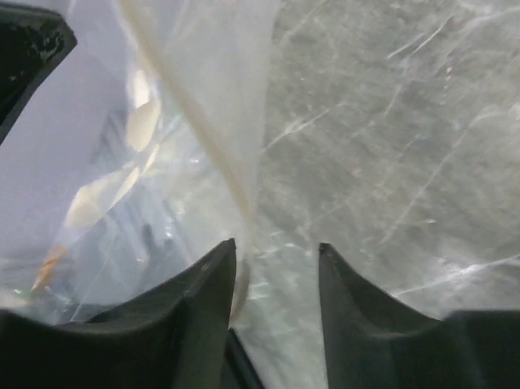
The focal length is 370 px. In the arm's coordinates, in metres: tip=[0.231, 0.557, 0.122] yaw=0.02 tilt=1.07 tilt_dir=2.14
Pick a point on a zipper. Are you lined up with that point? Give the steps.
Zipper: pixel (203, 127)
Where the gripper would land if it went straight down: (398, 231)
Gap right in the image ≈ -0.193 m
Gap up in the image ≈ 0.086 m
Image right, in the arm's axes = (cos(yaw), sin(yaw)) = (cos(0.02), sin(0.02)) = (1.000, 0.020)
Image up, in the arm's axes = (-sin(yaw), cos(yaw)) = (-0.020, 1.000)
Move = gap right · image right + gap up · image up = -0.193 · (1.000, 0.020) + 0.086 · (-0.020, 1.000) = (-0.195, 0.082) m
New position = tip + move = (0.231, 0.557) + (-0.195, 0.082) = (0.036, 0.639) m
Length of the move = √((-0.195)² + 0.082²) = 0.212 m
Lined up (within 0.02 m)? 0.212 ≥ 0.02, so no
